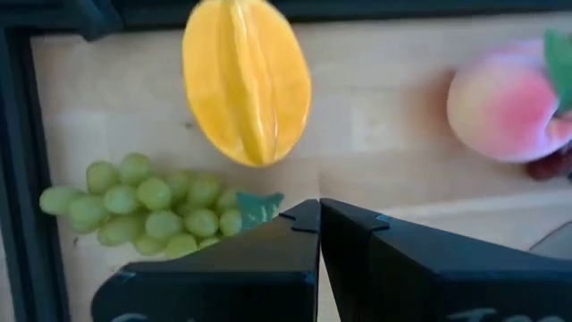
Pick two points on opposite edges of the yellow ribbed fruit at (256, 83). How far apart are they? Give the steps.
Real size ≈ 7.5 cm
Endpoints: (184, 83), (310, 83)
Size in pixels = 310 - 184 = 126 px
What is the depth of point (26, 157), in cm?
18.3
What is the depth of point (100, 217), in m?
0.170
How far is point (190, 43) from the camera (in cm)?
16.4
